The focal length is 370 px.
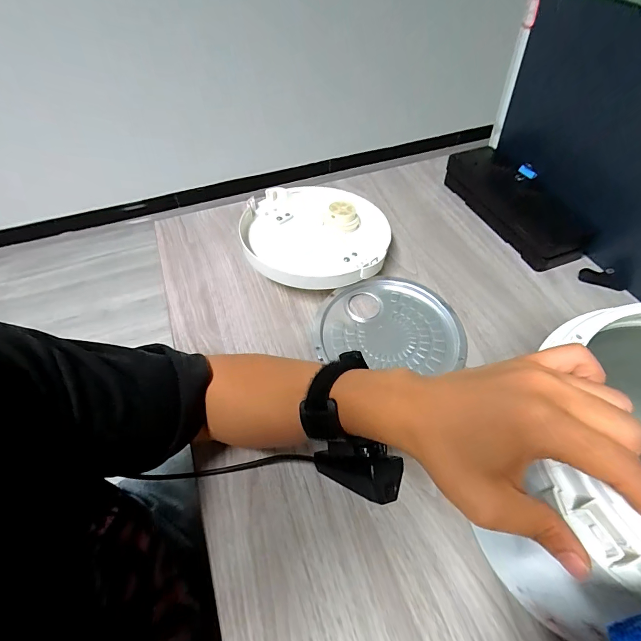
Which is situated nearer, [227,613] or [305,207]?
[227,613]

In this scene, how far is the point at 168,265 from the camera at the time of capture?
53.3 cm

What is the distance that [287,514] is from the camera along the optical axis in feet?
1.14

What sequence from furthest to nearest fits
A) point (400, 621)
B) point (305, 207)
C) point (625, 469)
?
point (305, 207) > point (400, 621) > point (625, 469)

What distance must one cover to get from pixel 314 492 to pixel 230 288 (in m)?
0.28

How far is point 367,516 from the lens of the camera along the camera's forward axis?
13.52 inches

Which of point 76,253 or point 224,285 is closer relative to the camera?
point 224,285

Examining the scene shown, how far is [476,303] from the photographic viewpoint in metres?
0.50

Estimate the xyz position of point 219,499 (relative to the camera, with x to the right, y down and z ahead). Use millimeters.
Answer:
(-97, 172, 357)

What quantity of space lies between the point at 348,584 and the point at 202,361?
0.23 meters

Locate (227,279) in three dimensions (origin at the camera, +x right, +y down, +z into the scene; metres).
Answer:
(-0.129, -0.057, 0.518)

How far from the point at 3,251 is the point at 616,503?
2238 millimetres

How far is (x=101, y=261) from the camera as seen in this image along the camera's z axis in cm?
161.9

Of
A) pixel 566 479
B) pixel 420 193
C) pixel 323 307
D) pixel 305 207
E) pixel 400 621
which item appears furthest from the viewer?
pixel 420 193

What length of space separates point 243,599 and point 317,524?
83 millimetres

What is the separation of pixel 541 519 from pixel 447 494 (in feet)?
0.15

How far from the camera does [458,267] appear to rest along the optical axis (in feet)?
1.74

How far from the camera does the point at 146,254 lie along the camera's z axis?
1.59 metres

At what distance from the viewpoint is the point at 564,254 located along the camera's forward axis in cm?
52.5

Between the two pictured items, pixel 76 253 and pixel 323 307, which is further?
pixel 76 253

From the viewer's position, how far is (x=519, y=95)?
1.839ft

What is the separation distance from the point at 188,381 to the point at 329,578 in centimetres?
20.8

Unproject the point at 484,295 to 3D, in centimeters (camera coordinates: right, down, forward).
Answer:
(22.5, -3.4, 50.9)
